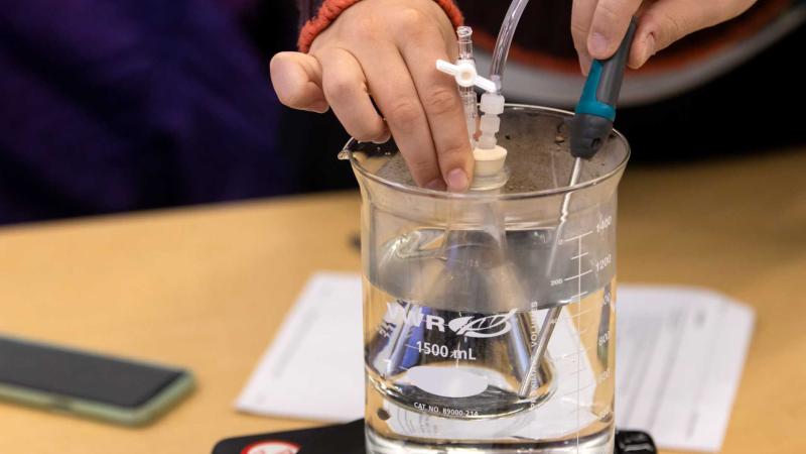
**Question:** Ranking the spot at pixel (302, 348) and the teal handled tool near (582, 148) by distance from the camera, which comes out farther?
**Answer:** The spot at pixel (302, 348).

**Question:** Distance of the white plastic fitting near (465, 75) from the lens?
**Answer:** About 718 mm.

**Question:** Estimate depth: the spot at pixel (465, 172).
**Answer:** About 731 mm.

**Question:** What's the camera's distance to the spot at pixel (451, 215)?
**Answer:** About 710 mm.

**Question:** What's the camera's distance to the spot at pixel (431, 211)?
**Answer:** About 711 mm.

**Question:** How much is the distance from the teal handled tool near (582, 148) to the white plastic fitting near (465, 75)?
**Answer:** About 64 mm.

